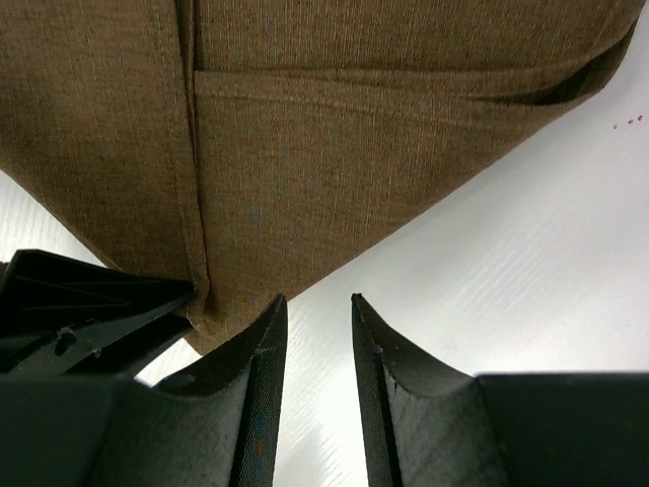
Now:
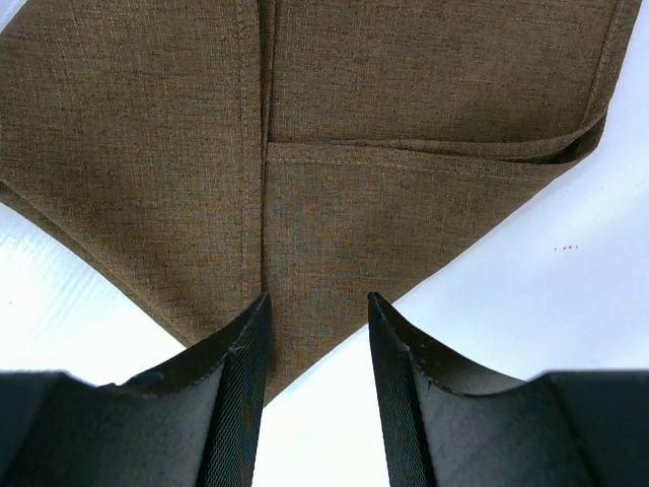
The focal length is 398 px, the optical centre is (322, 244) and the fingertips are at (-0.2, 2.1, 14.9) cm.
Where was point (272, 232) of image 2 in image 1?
[207, 176]
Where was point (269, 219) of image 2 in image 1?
[203, 161]
